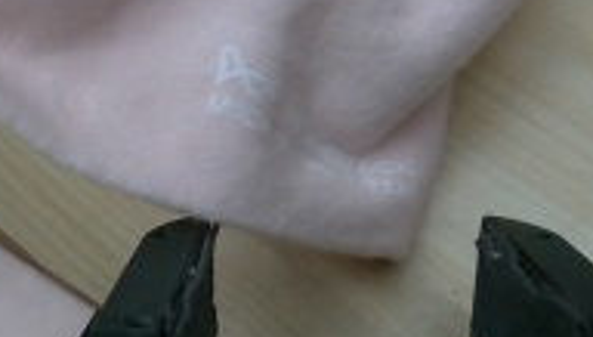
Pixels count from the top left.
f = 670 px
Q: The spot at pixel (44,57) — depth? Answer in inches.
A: about 4.0 inches
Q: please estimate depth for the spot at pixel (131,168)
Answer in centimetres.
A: about 9.5 centimetres
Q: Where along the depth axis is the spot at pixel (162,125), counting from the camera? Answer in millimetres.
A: about 100 millimetres
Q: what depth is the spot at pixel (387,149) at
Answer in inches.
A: about 4.6 inches
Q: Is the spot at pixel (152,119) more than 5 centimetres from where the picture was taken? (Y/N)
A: Y
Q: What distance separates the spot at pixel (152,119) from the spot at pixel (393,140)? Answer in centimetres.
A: about 4.1 centimetres
